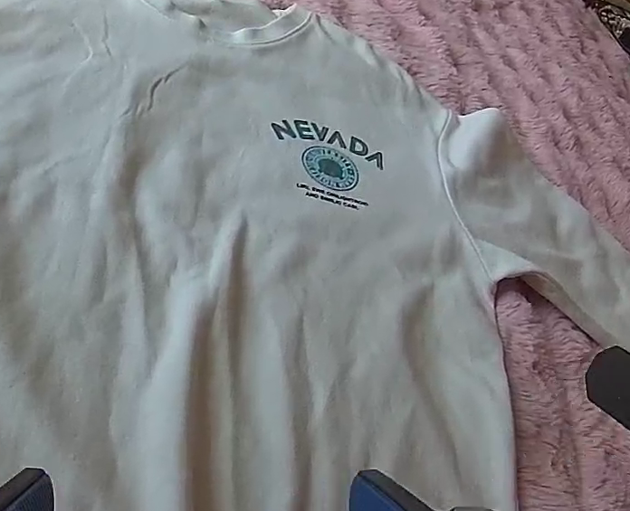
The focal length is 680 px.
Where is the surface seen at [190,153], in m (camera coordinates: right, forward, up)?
(-0.088, 0.479, 0.074)

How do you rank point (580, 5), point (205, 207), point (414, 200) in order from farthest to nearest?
1. point (580, 5)
2. point (414, 200)
3. point (205, 207)

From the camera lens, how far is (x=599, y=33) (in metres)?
1.26

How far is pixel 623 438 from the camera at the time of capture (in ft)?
1.69

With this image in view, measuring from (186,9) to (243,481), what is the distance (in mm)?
425

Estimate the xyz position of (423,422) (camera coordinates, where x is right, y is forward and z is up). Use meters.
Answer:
(0.072, 0.429, -0.107)

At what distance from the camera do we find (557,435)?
0.48 m

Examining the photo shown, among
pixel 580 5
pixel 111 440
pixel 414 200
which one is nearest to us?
pixel 111 440

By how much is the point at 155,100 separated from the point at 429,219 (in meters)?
0.24

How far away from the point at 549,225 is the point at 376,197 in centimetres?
21.1

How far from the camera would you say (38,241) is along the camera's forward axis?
377 mm

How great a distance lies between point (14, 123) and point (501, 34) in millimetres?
719

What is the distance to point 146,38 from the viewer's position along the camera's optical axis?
20.88 inches

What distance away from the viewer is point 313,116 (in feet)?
1.87

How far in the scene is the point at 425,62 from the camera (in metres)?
0.72

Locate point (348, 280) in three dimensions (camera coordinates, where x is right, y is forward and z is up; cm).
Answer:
(2.4, 47.4, -1.7)

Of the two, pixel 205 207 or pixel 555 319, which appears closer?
pixel 205 207

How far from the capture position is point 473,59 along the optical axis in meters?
0.79

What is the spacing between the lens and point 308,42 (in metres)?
0.63

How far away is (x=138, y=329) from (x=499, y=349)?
0.28m

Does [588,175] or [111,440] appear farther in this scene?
[588,175]

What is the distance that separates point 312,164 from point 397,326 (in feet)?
0.49

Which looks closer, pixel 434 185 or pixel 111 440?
pixel 111 440
